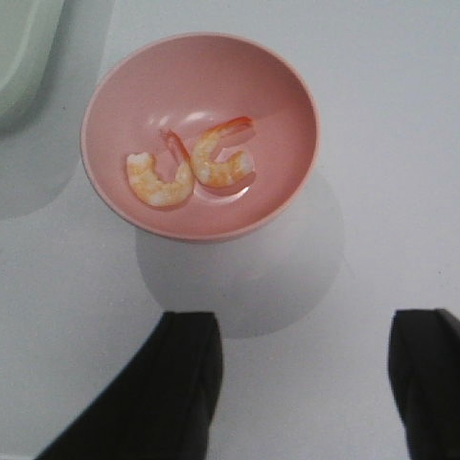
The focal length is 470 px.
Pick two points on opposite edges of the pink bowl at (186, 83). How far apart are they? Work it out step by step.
Actual size ≈ 13.2 cm
Opposite edges: (81, 137), (317, 137)
Apparent size = 317 - 81 = 236 px
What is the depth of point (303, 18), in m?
0.38
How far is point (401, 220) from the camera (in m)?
0.32
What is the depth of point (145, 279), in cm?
30.1
